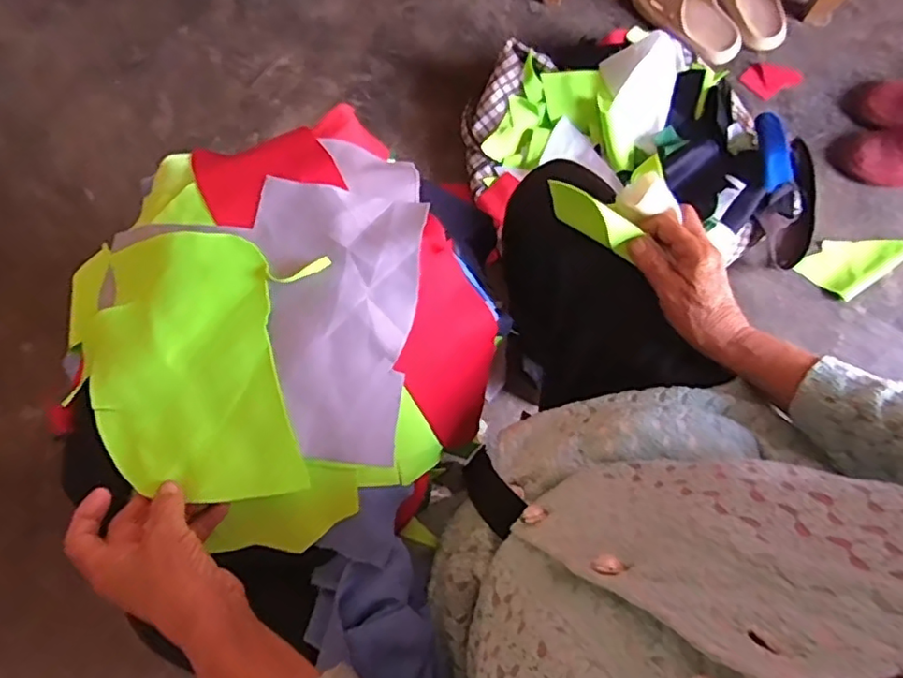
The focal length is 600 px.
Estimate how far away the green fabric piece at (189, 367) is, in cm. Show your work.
Edges: (162, 233), (209, 503)
Physical size ~ 20.4 cm
Size in the image = sqrt((209 - 162)**2 + (503 - 233)**2) = 274 px
Distance from the camera = focal length * physical size / size in the image = 600 * 20.4 / 274 = 44.7 cm
